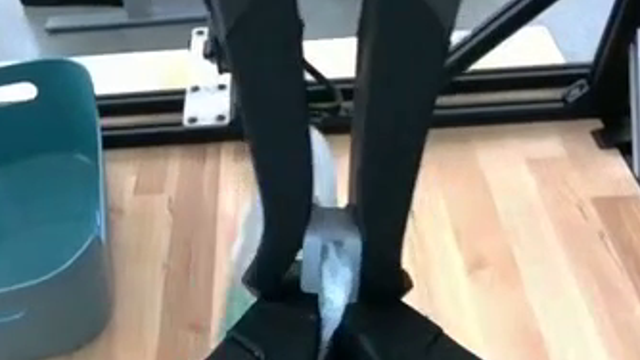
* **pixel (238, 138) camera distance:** 68 cm
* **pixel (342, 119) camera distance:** 68 cm
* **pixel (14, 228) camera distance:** 59 cm
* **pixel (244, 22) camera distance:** 9 cm
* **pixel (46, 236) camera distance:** 58 cm
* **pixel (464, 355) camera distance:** 7 cm
